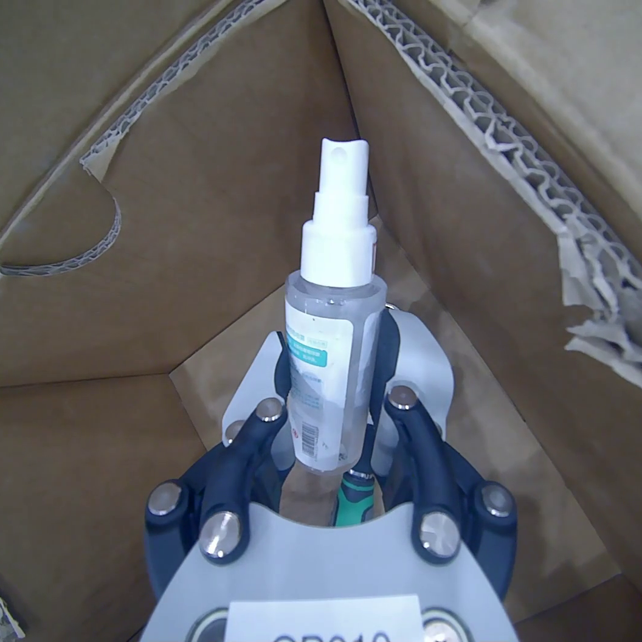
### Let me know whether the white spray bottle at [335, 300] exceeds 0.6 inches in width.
Yes.

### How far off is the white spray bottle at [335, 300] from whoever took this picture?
Somewhere near 9.3 centimetres.

